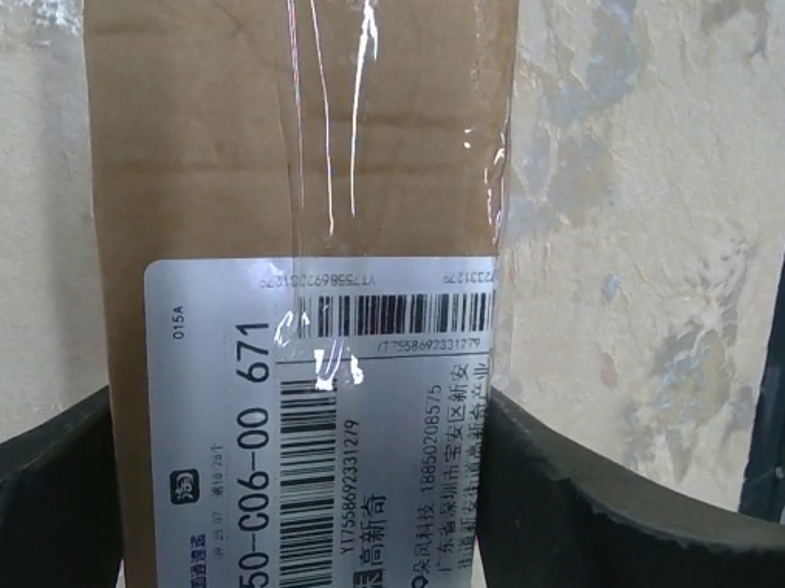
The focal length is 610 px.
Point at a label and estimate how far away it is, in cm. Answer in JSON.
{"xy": [319, 384], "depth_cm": 10.7}
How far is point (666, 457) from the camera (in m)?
0.225
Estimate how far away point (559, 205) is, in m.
0.192
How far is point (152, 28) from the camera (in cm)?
9.1
